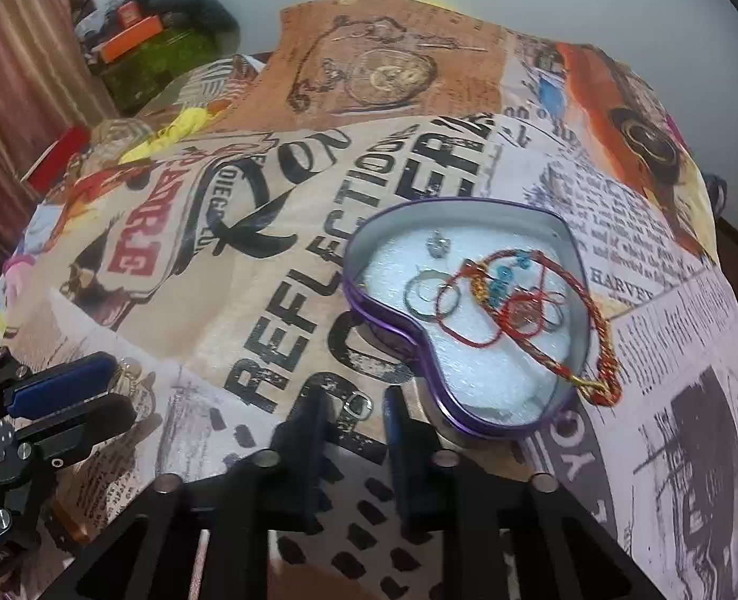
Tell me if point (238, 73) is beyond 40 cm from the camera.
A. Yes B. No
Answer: A
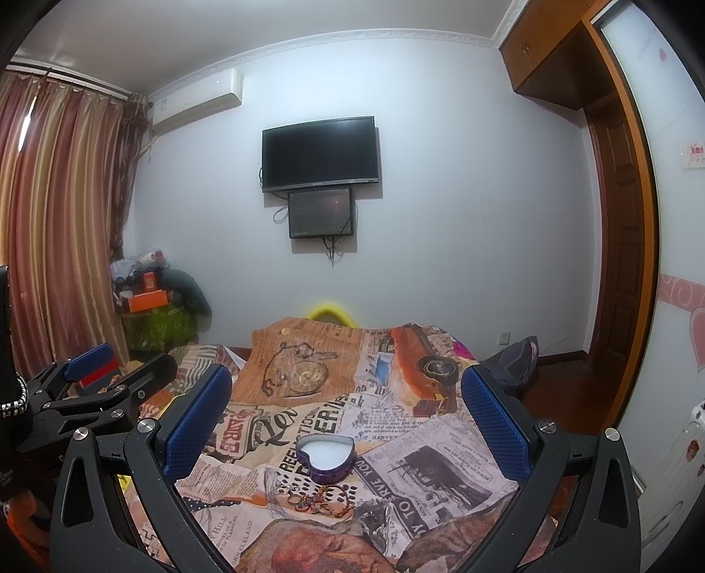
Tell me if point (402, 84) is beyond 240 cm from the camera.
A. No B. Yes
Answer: A
